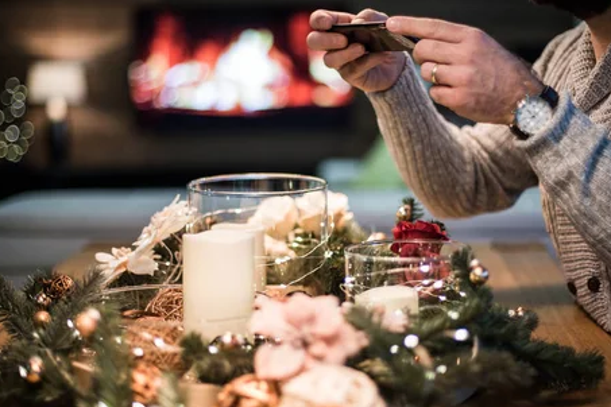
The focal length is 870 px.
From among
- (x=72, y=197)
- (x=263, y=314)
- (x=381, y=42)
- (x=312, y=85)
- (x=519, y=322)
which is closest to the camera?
(x=263, y=314)

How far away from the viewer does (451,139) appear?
158cm

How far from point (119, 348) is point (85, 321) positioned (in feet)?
0.14

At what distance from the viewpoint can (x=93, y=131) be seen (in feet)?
20.1

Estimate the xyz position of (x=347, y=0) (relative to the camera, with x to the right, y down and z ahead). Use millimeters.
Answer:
(288, -1398, 5946)

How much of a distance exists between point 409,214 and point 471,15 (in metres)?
4.92

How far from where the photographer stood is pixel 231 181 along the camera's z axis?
3.63 feet

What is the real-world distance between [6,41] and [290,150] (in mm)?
2133

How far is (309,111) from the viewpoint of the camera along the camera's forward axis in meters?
5.88

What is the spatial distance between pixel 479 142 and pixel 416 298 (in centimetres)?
80

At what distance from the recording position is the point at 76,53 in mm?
6062

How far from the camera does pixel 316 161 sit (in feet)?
19.7

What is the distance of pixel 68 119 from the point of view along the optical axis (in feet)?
20.0

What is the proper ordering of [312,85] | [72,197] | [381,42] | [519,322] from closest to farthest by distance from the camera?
[519,322]
[381,42]
[72,197]
[312,85]

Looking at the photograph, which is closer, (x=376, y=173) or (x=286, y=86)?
(x=376, y=173)

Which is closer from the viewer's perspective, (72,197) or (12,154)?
(72,197)

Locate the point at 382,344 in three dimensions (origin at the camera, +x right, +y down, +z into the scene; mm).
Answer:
(64, 118, 726)

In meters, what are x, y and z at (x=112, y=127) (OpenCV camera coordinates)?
(-1.35, -0.54, 6.11)

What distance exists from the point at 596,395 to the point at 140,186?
17.7ft

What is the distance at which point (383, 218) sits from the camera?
104 inches

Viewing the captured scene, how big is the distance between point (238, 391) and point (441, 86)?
554 mm

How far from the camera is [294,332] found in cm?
70

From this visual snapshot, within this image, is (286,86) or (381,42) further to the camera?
(286,86)
